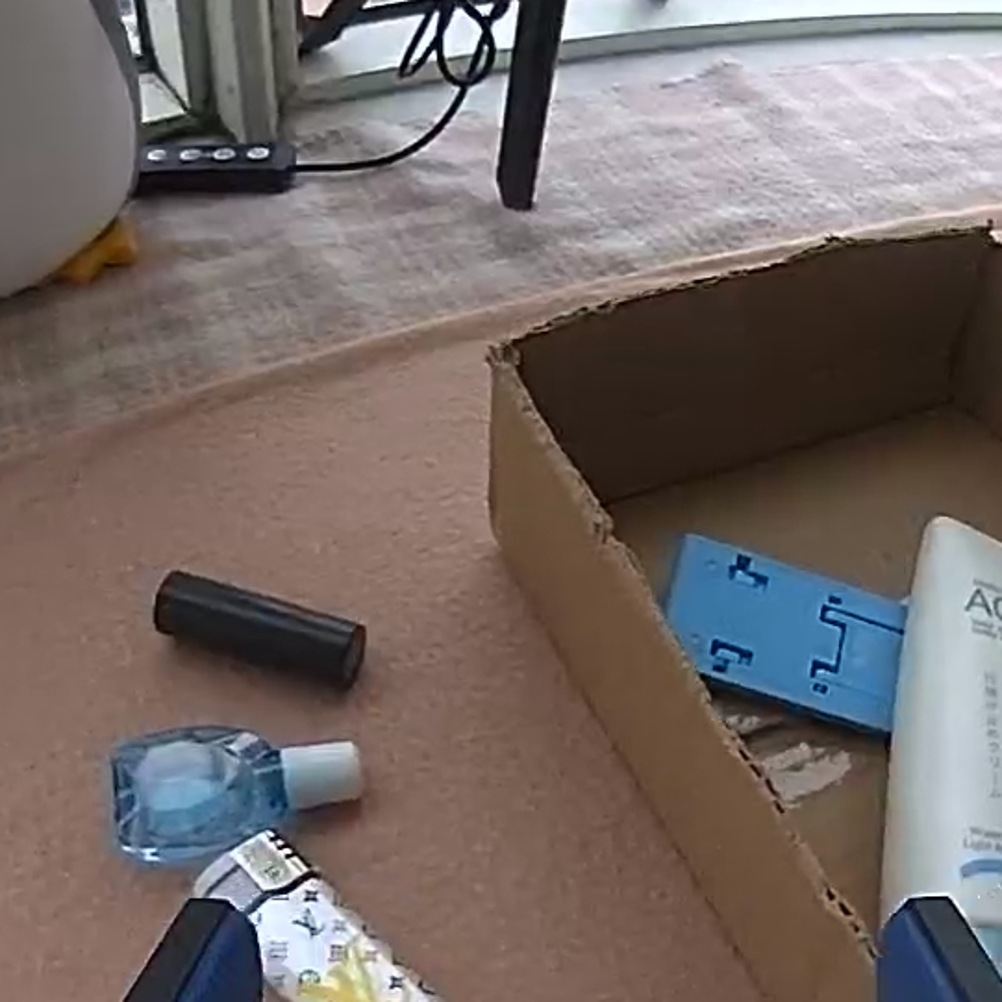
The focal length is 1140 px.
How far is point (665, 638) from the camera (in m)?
0.199
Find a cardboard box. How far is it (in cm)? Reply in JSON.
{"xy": [845, 393], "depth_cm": 31.3}
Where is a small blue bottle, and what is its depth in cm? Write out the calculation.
Location: (197, 788)
Edges: (232, 729), (240, 840)
Size in the image = √((240 − 232)² + (840 − 729)²) = 111 px
Physical size ≈ 2.4 cm
Distance from the camera = focal length × physical size / size in the image = 1140 × 2.4 / 111 = 24.6 cm
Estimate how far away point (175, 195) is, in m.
0.403
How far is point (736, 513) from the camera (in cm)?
30.1
